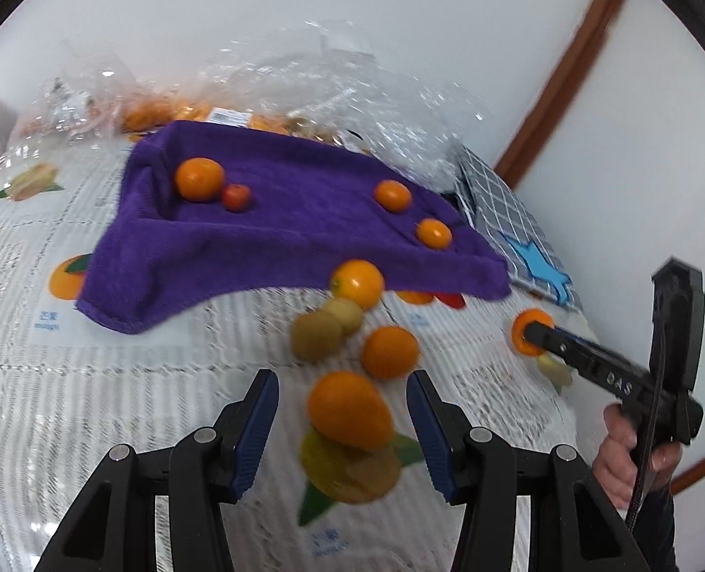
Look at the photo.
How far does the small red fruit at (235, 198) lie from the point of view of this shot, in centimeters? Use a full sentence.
The estimated depth of the small red fruit at (235, 198) from the camera is 21.6 centimeters.
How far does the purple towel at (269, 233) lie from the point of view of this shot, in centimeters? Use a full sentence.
The estimated depth of the purple towel at (269, 233) from the camera is 16.7 centimeters.
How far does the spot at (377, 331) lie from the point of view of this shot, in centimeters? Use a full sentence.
The estimated depth of the spot at (377, 331) from the camera is 17.0 centimeters.
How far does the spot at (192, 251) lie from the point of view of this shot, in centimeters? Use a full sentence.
The estimated depth of the spot at (192, 251) from the camera is 14.5 centimeters.
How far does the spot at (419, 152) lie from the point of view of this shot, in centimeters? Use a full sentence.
The estimated depth of the spot at (419, 152) from the camera is 41.8 centimeters.
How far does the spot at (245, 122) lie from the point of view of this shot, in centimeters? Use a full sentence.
The estimated depth of the spot at (245, 122) from the camera is 34.0 centimeters.
